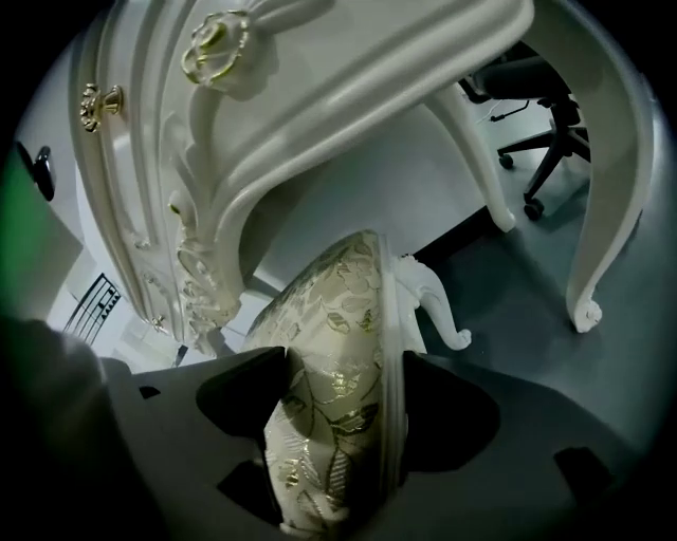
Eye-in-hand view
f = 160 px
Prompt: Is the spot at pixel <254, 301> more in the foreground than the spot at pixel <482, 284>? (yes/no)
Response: No.

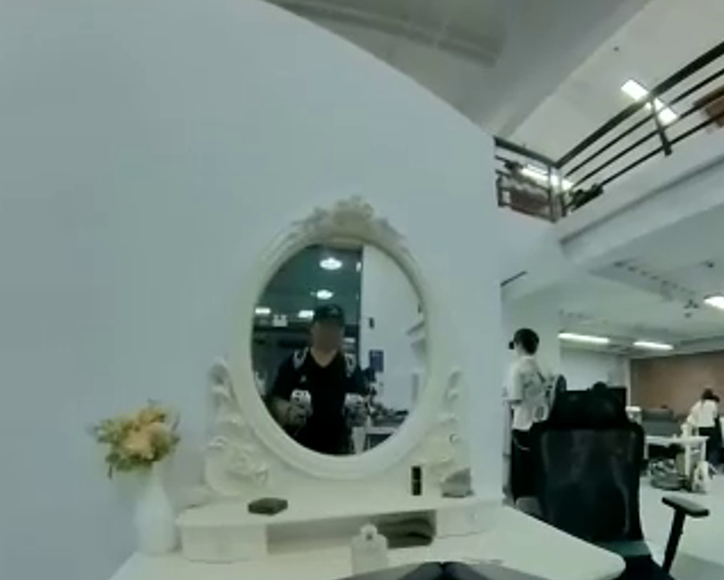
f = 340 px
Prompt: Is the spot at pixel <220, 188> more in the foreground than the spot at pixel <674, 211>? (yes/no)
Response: Yes.

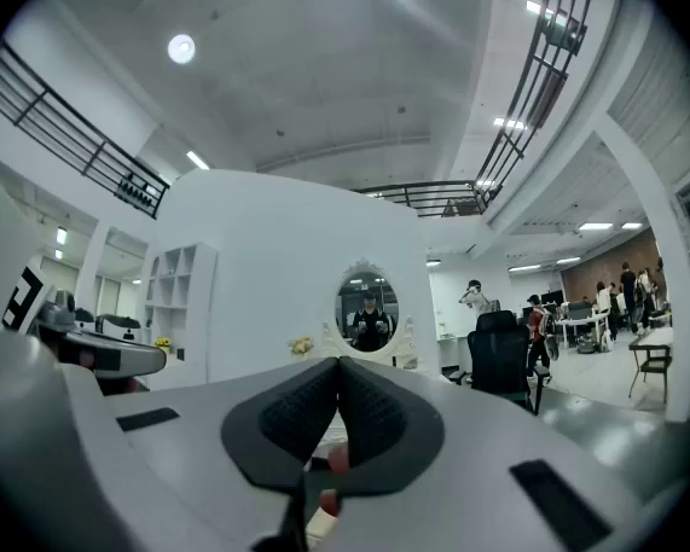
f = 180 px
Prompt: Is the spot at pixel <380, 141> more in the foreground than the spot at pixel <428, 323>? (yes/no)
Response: No.

